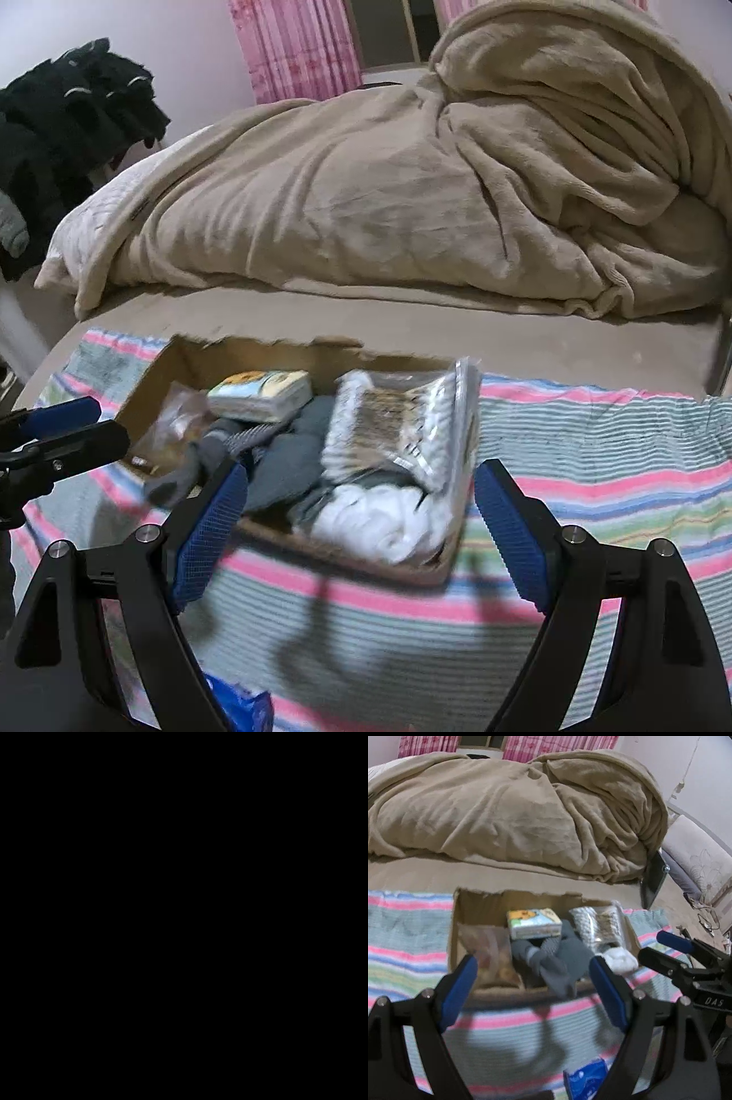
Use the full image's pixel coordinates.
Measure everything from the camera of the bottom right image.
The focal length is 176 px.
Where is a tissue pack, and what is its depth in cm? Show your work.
Position in the image: (533, 923)
Edges: (508, 926), (561, 922)
Size in the image = sqrt((561 - 508)^2 + (926 - 922)^2) = 53 px
Actual size ≈ 6.6 cm
Depth = focal length * actual size / size in the image = 176 * 6.6 / 53 = 21.9 cm
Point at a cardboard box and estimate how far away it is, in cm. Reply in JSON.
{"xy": [481, 902], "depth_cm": 21.8}
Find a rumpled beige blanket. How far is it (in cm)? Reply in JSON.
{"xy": [504, 813], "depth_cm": 33.3}
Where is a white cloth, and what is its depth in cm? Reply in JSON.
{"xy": [619, 960], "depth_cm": 20.7}
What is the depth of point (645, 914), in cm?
41.1
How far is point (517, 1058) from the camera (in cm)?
14.7
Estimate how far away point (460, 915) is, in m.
0.217
